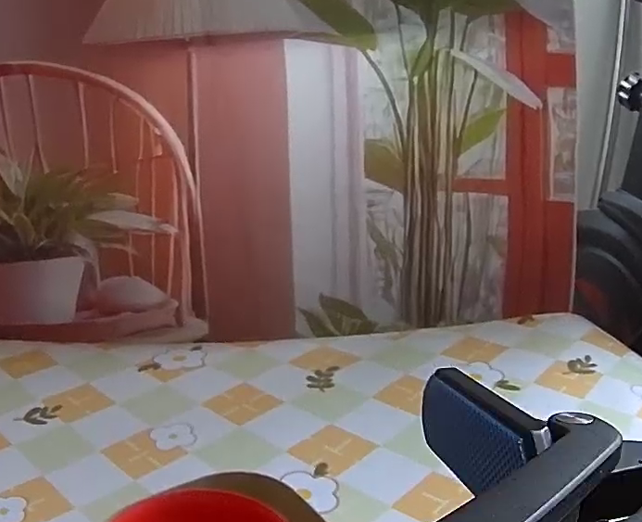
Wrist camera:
Q: Check whether the distance from the camera to the point at (506, 380) exceeds 30 centimetres. True or false?
A: True
Q: Check whether the distance from the camera to the point at (466, 32) exceeds 100 centimetres. True or false?
A: False
Q: Check whether the distance from the camera to the point at (399, 105) exceeds 200 centimetres. True or false?
A: False
Q: Check whether the distance from the camera to the point at (425, 257) exceeds 150 centimetres. True or false?
A: False
Q: Check whether the distance from the camera to the point at (11, 477) exceeds 30 centimetres. True or false?
A: True
